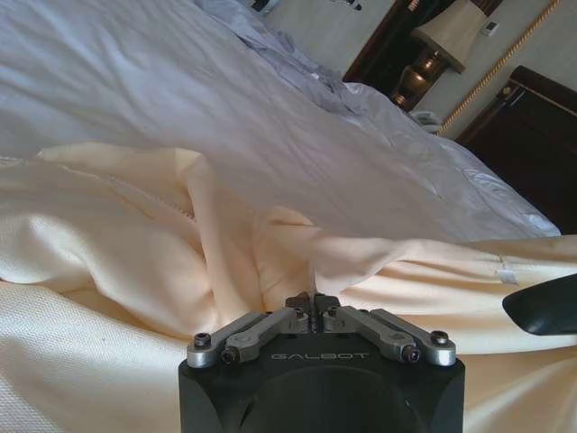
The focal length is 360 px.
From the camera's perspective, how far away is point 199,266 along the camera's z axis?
222 mm

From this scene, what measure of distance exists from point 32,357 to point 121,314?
0.044 meters

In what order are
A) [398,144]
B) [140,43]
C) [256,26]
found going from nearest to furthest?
[140,43]
[256,26]
[398,144]

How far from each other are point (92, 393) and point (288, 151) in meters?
0.466

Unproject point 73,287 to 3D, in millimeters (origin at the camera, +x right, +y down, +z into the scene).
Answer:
(-100, 30, 162)

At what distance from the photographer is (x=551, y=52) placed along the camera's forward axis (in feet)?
6.465

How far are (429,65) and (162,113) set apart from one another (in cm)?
241.7

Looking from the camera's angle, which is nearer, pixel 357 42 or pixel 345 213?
pixel 345 213

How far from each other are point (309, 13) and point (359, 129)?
2.685 m

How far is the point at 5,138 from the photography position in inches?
9.89

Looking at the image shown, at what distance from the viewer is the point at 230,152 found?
46.1cm

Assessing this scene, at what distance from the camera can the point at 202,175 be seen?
0.926 ft

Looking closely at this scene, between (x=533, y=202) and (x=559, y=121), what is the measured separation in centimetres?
43.0

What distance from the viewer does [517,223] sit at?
3.395 feet

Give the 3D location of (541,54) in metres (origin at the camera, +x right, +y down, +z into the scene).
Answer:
(1.432, -0.952, 2.013)

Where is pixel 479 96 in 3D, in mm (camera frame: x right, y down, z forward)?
(1213, -805, 2267)

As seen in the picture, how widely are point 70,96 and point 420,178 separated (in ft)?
2.820

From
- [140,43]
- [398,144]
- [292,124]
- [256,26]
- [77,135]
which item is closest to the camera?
[77,135]

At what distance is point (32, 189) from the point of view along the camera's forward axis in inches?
6.88

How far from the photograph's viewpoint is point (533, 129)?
6.178ft

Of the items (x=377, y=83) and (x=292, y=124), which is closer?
(x=292, y=124)

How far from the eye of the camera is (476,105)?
89.22 inches

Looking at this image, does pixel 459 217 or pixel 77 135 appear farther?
pixel 459 217
